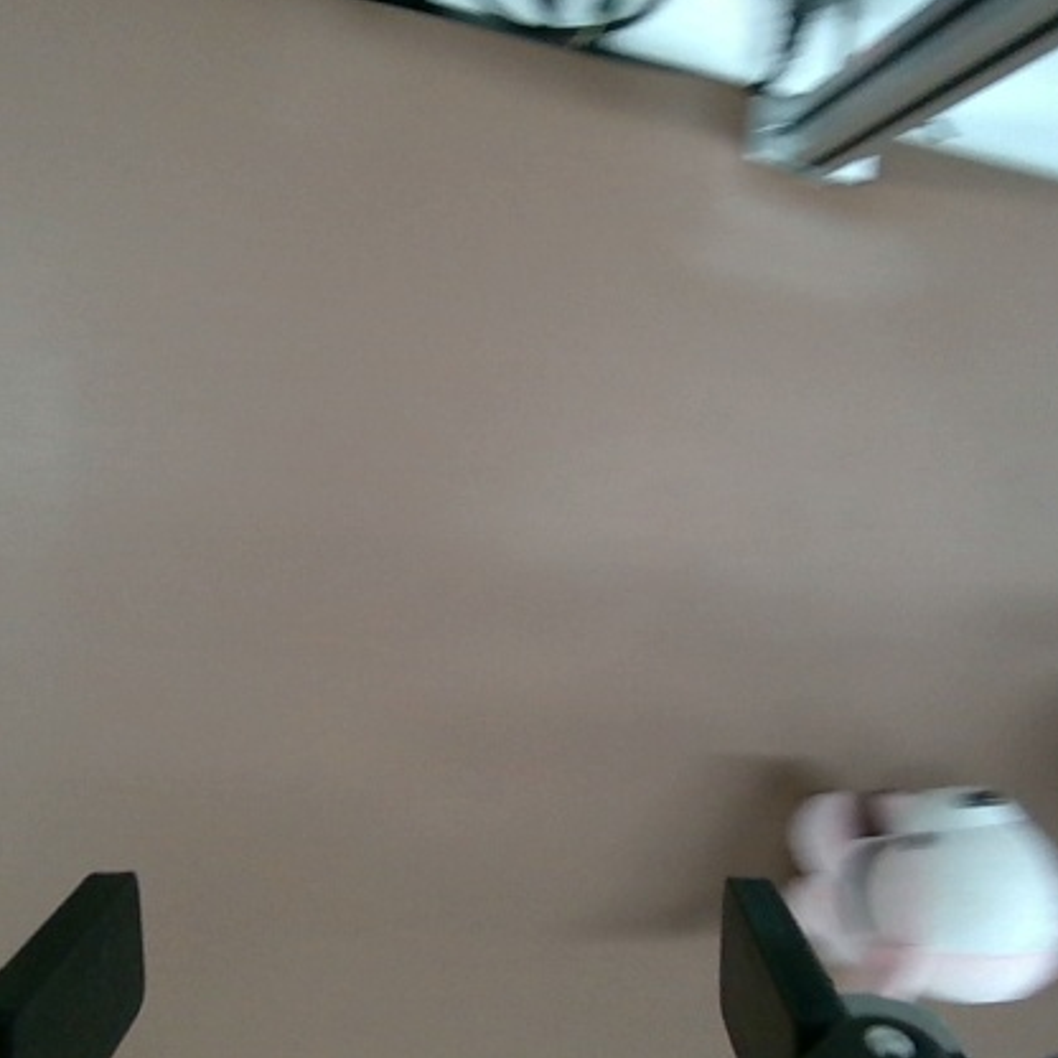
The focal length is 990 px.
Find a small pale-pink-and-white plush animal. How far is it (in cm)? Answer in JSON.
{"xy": [934, 893], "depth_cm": 50.9}
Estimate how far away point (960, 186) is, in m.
0.65
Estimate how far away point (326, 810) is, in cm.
58.6
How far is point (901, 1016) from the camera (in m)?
0.12
